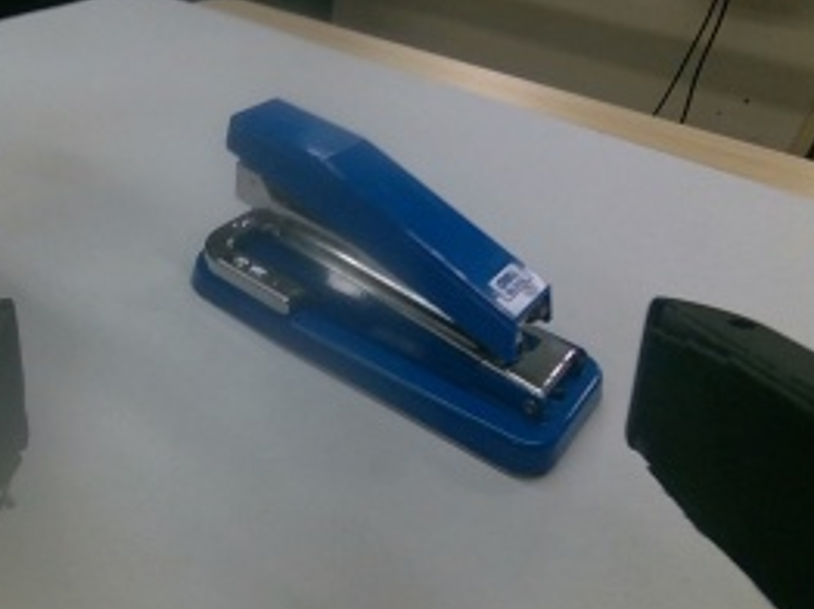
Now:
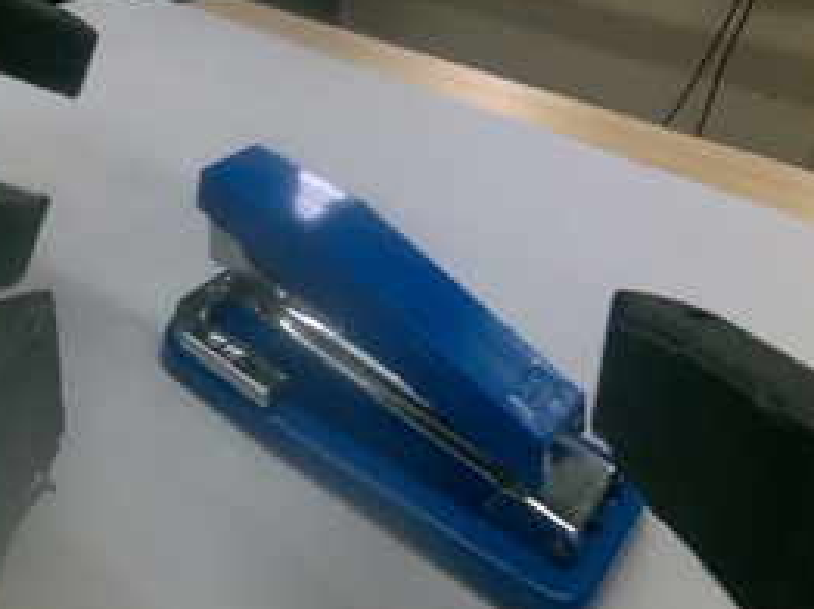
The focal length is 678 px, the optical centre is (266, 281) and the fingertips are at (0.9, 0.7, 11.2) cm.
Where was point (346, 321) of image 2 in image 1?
[355, 238]
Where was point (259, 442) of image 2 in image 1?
[280, 344]
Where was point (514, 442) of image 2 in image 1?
[492, 324]
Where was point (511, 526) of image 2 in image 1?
[491, 392]
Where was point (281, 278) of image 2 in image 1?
[298, 206]
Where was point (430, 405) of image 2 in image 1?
[425, 302]
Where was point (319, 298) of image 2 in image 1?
[331, 220]
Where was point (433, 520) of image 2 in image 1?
[428, 394]
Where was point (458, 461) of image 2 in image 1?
[449, 345]
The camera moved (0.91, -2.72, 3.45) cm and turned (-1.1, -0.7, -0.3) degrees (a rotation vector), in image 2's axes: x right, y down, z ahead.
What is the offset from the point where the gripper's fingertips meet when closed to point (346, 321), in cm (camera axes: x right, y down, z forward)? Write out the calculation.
In image 1: (355, 238)
Lens distortion: small
With the camera's turn undone = (355, 238) rotated by (1.1, 0.7, 0.3) degrees = (364, 225)
Disparity in y = 225 - 321 = -96 px
Pixels from centre = 225 - 281 = -56 px
Depth = (focal length * move down - pixels from centre * move ahead) / disparity = (678 * (-2.72) - (-56) * 3.45) / (-96) = (-1844.16 - (-193.2)) / (-96) = -1650.96 / (-96) = 17.2 cm
Right of the camera = (x - centre x) * depth / focal length = (346 - 266) * 17.2 / 678 = 2.0 cm
Down from the camera = (y - centre y) * depth / focal length = (321 - 281) * 17.2 / 678 = 1.0 cm
From the fingertips = (right, down, depth) - fingertips = (2.0, 1.0, 17.2) - (0.9, 0.7, 11.2) = (1.1, 0.3, 6.0) cm
Would closing now pinch that exact spot? no
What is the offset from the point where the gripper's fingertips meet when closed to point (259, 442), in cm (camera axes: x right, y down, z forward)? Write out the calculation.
In image 1: (280, 344)
Lens distortion: small
With the camera's turn undone = (280, 344) rotated by (1.1, 0.7, 0.3) degrees = (288, 331)
Disparity in y = 331 - 442 = -111 px
Pixels from centre = 331 - 281 = 50 px
Depth = (focal length * move down - pixels from centre * move ahead) / disparity = (678 * (-2.72) - 50 * 3.45) / (-111) = (-1844.16 - 172.5) / (-111) = -2016.66 / (-111) = 18.2 cm
Right of the camera = (x - centre x) * depth / focal length = (259 - 266) * 18.2 / 678 = -0.2 cm
Down from the camera = (y - centre y) * depth / focal length = (442 - 281) * 18.2 / 678 = 4.3 cm
From the fingertips = (right, down, depth) - fingertips = (-0.2, 4.3, 18.2) - (0.9, 0.7, 11.2) = (-1.1, 3.6, 7.0) cm
Would closing now pinch that exact spot? no
